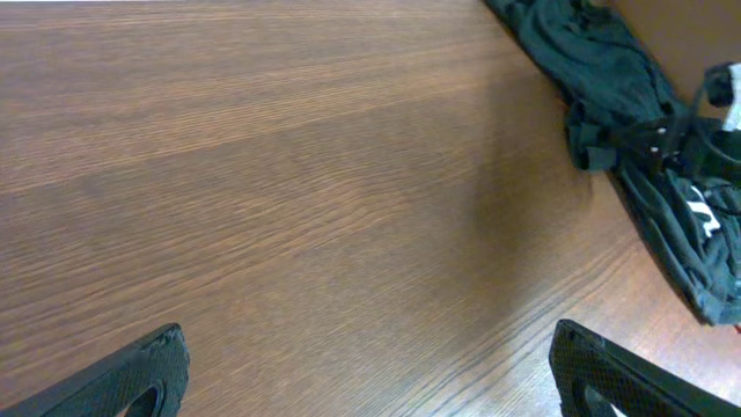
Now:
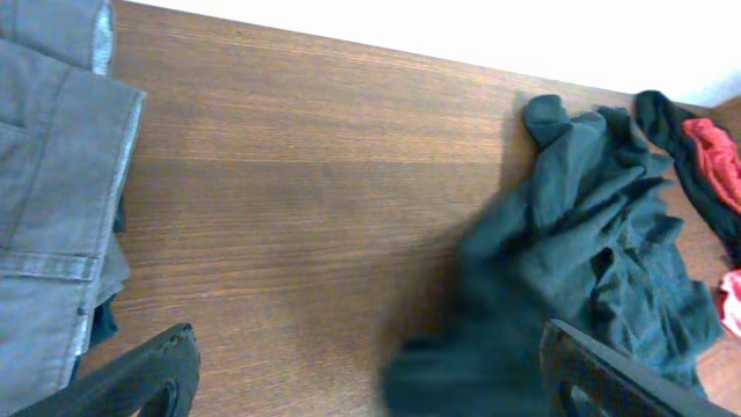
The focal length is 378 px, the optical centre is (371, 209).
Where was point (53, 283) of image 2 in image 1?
out of view
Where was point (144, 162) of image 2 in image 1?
out of view
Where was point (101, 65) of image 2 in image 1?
out of view
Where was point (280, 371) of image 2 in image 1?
out of view
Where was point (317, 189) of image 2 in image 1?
[72, 216]
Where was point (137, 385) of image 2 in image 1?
on the gripper
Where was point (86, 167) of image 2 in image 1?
out of view
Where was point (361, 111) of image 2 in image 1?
[135, 94]
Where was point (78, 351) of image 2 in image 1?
out of view
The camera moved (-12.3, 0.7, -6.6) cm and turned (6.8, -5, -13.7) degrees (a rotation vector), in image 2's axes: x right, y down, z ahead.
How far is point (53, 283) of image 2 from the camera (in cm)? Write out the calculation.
In image 1: out of view, so can't triangulate
Estimated depth ≈ 17.0 cm
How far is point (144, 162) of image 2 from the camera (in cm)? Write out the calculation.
In image 1: out of view, so can't triangulate
Estimated depth ≈ 26.4 cm
